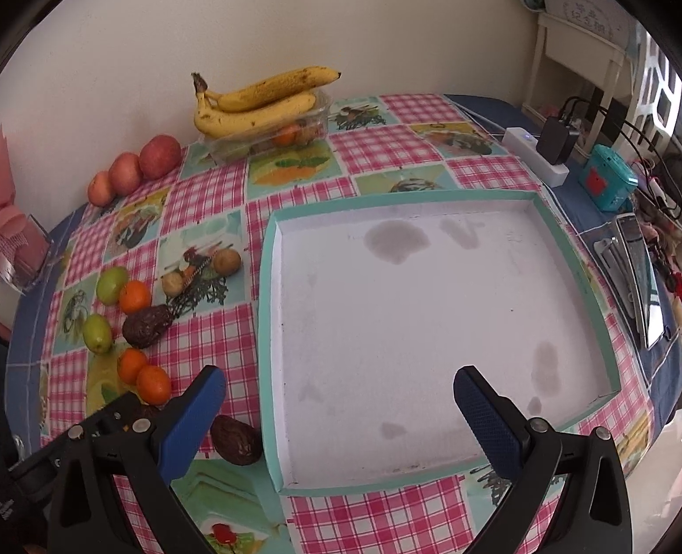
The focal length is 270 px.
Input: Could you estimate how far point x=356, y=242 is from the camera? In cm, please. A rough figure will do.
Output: about 25 centimeters
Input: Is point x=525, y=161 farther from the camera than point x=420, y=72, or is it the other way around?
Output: point x=420, y=72
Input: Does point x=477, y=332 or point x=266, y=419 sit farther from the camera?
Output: point x=477, y=332
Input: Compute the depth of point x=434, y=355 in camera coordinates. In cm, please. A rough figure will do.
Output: about 19 centimeters
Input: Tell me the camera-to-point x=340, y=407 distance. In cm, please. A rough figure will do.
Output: about 17 centimeters
